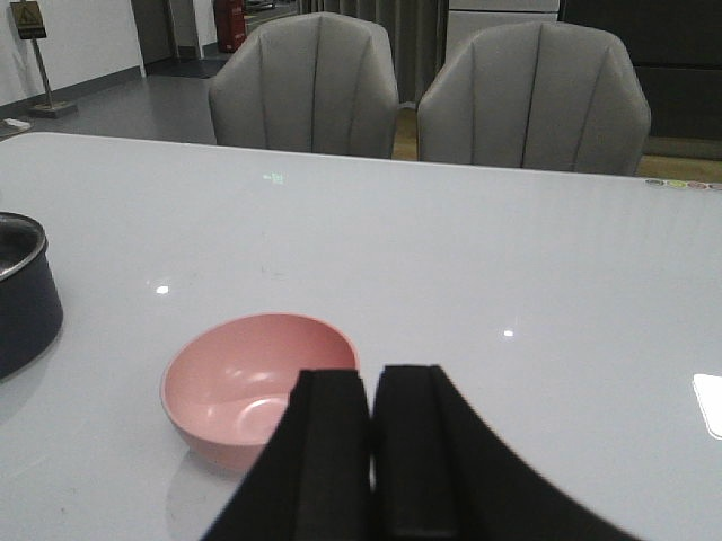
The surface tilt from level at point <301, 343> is 62°.
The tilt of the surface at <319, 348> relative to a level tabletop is 65°.
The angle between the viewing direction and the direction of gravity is 59°.
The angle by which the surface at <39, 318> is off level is 85°.
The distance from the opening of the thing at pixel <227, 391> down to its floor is 5cm.
